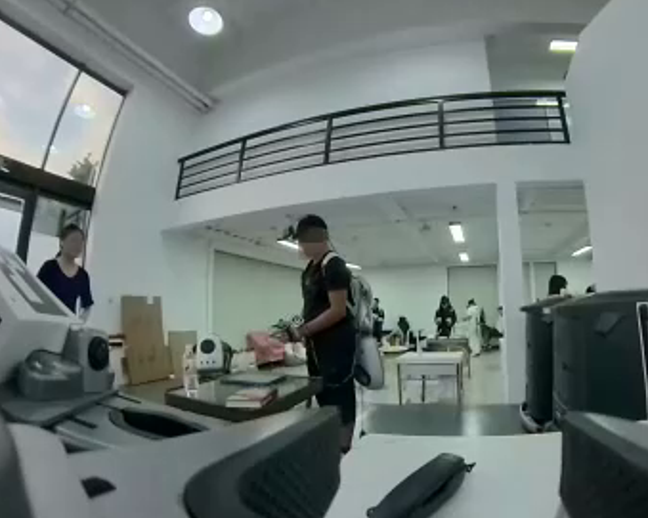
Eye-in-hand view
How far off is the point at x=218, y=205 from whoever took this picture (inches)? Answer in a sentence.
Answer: The camera sees the point at x=218, y=205 at a depth of 178.8 in.
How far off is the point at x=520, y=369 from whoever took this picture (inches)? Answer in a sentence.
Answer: The camera sees the point at x=520, y=369 at a depth of 86.4 in.
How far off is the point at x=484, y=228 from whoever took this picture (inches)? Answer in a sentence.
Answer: The camera sees the point at x=484, y=228 at a depth of 180.1 in.
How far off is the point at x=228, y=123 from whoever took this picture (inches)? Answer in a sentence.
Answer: The camera sees the point at x=228, y=123 at a depth of 200.2 in.
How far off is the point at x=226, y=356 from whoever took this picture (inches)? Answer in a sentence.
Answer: The camera sees the point at x=226, y=356 at a depth of 138.3 in.
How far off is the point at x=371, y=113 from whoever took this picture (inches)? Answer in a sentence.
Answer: The camera sees the point at x=371, y=113 at a depth of 144.0 in.
